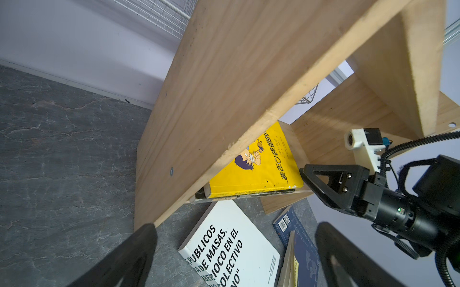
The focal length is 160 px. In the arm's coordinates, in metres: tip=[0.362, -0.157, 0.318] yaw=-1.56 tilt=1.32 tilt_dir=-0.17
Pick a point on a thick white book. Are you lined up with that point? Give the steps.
Thick white book: pixel (230, 254)
Where the gripper would land, going straight down: below the image
Gap right in the image ≈ 0.183 m
Gap up in the image ≈ 0.061 m
Image right, in the arm's axes = (cos(yaw), sin(yaw)) = (cos(-1.56), sin(-1.56)) = (0.011, -1.000)
Image up, in the arm's axes = (-sin(yaw), cos(yaw)) = (1.000, 0.011)
Move = gap right × image right + gap up × image up = 0.183 × (0.011, -1.000) + 0.061 × (1.000, 0.011) = (0.063, -0.182) m
Target = tip + move = (0.362, -0.157) + (0.063, -0.182) = (0.425, -0.339) m
Distance to move = √(0.063² + (-0.182)²) = 0.193 m
Lined up (within 0.02 m)? 0.193 ≥ 0.02, so no
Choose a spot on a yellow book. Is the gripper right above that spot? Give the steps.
Yellow book: pixel (262, 170)
Where the gripper would land, going straight down: below the image
Gap right in the image ≈ 0.098 m
Gap up in the image ≈ 0.116 m
Image right, in the arm's axes = (cos(yaw), sin(yaw)) = (cos(-1.56), sin(-1.56)) = (0.011, -1.000)
Image up, in the arm's axes = (-sin(yaw), cos(yaw)) = (1.000, 0.011)
Move = gap right × image right + gap up × image up = 0.098 × (0.011, -1.000) + 0.116 × (1.000, 0.011) = (0.117, -0.097) m
Target = tip + move = (0.362, -0.157) + (0.117, -0.097) = (0.479, -0.254) m
Distance to move = √(0.117² + (-0.097)²) = 0.152 m
Lined up (within 0.02 m)? 0.152 ≥ 0.02, so no
